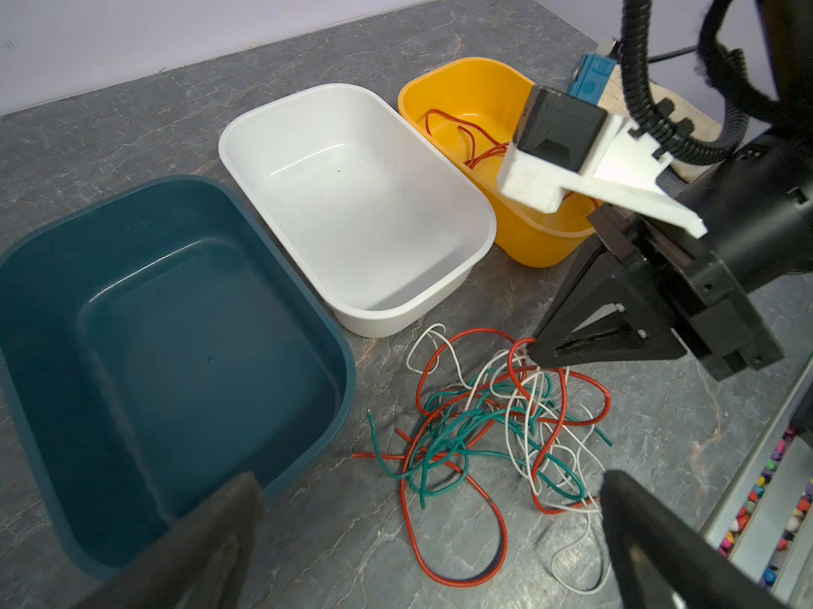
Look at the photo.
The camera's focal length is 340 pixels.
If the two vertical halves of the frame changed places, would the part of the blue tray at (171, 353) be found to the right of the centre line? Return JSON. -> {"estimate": "yes"}
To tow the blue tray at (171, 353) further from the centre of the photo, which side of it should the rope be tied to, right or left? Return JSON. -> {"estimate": "left"}
